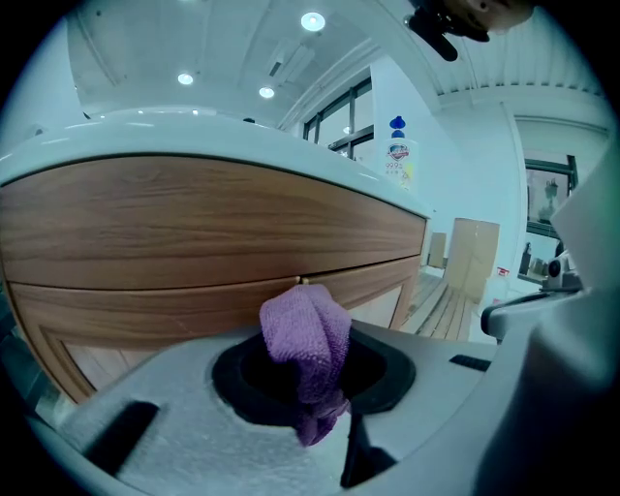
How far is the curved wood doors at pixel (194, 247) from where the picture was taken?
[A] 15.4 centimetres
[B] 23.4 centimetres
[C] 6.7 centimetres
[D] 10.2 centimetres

[C] 6.7 centimetres

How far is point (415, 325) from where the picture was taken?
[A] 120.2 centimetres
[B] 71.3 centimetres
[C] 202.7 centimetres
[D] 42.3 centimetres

[B] 71.3 centimetres

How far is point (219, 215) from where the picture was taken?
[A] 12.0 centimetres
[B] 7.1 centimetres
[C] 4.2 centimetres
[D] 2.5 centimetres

[B] 7.1 centimetres

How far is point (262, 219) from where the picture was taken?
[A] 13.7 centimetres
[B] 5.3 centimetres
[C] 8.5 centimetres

[C] 8.5 centimetres

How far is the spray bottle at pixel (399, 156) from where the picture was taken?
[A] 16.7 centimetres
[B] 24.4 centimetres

[B] 24.4 centimetres

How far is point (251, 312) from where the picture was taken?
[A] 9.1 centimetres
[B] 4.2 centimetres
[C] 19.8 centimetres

[A] 9.1 centimetres

